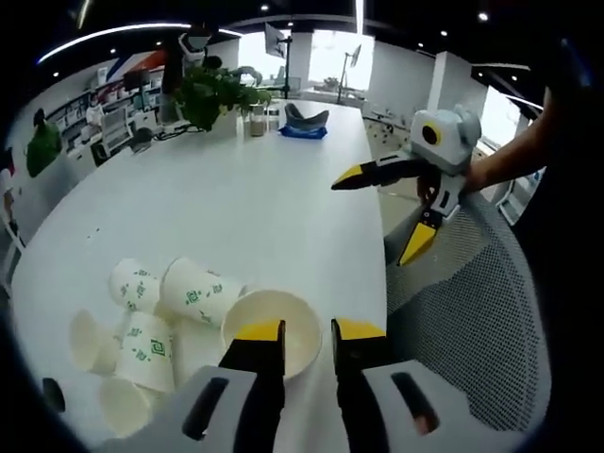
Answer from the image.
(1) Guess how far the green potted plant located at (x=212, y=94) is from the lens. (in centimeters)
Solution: 49.8cm
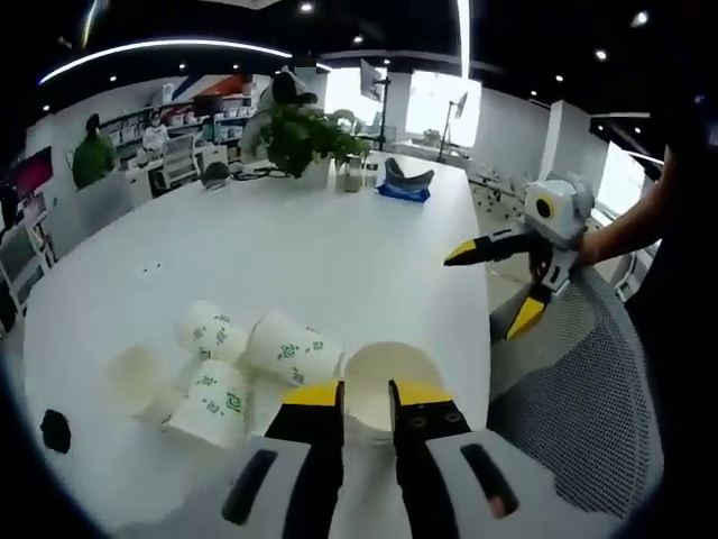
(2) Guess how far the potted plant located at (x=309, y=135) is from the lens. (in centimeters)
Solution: 61.8cm
